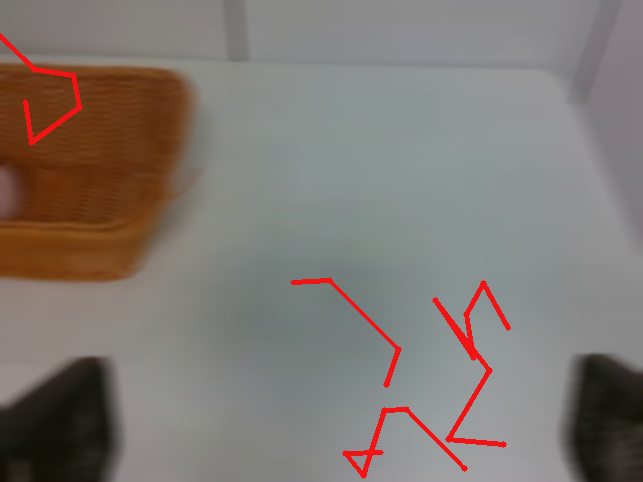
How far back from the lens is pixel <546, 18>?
around 62.1 cm
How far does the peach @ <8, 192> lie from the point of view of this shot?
around 46.8 cm
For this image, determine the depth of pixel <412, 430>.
around 34.4 cm
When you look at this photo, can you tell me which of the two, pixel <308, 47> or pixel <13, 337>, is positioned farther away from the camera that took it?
pixel <308, 47>
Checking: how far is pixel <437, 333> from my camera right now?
around 39.6 cm
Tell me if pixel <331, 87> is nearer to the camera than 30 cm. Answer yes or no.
no
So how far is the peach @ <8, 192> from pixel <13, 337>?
around 14.4 cm
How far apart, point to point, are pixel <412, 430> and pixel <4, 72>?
around 49.5 cm
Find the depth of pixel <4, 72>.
around 49.7 cm
